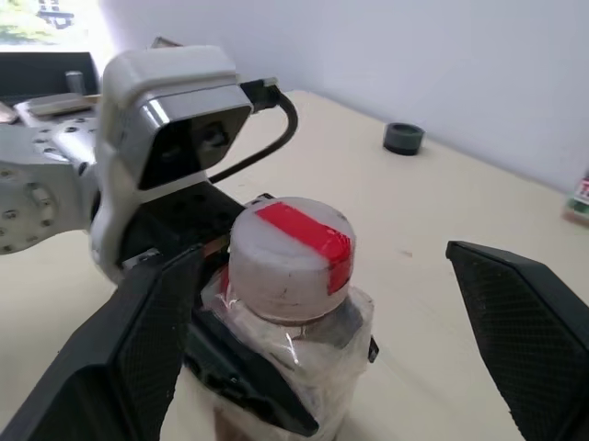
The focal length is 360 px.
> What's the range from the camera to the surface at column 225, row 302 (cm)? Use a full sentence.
The estimated depth of the surface at column 225, row 302 from the camera is 11.9 centimeters.
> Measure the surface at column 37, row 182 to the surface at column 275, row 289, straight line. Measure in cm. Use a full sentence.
In the real scene, the surface at column 37, row 182 and the surface at column 275, row 289 are separated by 15.3 centimeters, point to point.
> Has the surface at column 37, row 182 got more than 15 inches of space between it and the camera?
no
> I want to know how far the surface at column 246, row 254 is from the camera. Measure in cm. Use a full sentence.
Measured from the camera, the surface at column 246, row 254 is 10.2 centimeters away.
